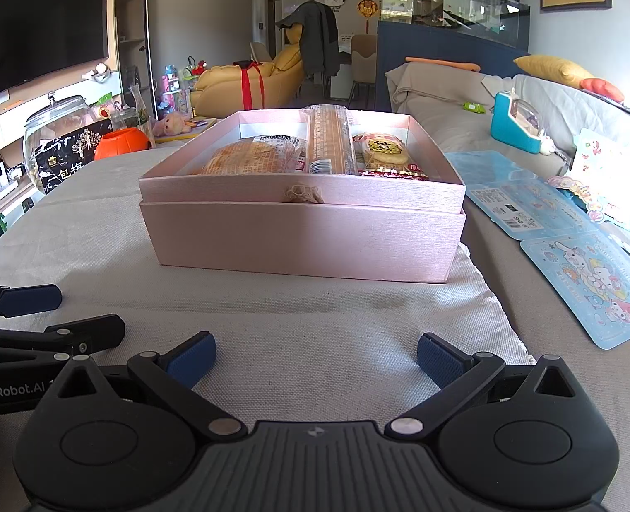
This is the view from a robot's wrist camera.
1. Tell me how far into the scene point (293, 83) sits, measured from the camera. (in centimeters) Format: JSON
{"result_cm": 168.4}
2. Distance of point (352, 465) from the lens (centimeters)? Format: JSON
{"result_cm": 4.5}
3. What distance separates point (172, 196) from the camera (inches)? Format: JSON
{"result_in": 6.6}
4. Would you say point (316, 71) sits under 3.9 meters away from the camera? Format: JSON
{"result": true}
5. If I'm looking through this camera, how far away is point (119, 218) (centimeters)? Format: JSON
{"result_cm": 26.2}
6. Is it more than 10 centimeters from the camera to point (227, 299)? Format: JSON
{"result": true}
